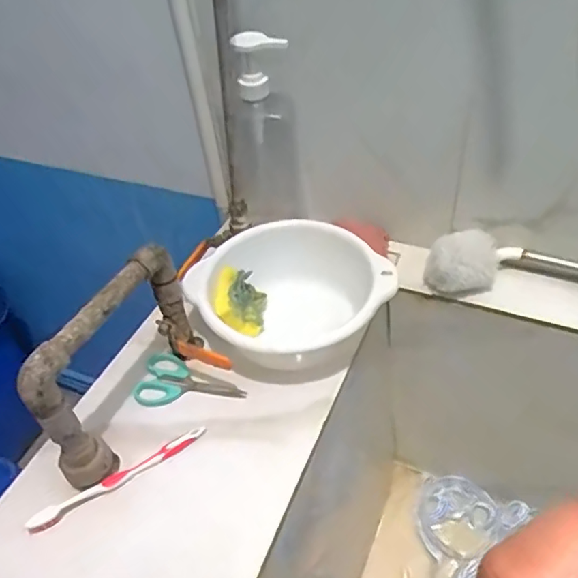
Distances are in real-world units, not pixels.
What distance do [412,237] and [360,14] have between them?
0.278 meters

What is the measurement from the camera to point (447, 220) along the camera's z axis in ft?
2.264

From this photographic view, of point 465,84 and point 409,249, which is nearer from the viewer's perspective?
point 465,84

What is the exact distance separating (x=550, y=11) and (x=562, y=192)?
0.193 metres

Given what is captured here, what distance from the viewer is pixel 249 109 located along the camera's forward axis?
0.618 m

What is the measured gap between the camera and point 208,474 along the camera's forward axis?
53.8cm

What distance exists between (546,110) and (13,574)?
0.678 metres

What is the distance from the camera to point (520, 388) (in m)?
0.659

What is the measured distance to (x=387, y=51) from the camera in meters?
0.643

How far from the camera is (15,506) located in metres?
0.518

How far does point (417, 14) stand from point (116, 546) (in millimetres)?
629

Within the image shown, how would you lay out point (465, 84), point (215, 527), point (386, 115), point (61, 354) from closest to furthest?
point (61, 354), point (215, 527), point (465, 84), point (386, 115)

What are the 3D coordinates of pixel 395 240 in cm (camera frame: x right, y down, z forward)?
(14.4, -6.6, 73.3)

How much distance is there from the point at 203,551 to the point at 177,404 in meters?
0.158

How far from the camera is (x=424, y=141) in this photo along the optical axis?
0.671 metres

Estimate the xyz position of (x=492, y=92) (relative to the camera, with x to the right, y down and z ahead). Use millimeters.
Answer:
(215, -207, 573)

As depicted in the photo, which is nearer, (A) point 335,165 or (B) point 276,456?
(B) point 276,456

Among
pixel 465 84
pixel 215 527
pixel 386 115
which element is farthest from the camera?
pixel 386 115

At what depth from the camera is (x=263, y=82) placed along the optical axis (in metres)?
0.609

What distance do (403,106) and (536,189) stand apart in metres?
0.185

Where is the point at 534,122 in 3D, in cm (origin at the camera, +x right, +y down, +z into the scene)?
(25.7, -17.4, 56.8)

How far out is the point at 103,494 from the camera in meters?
0.526

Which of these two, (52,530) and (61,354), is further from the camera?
(52,530)
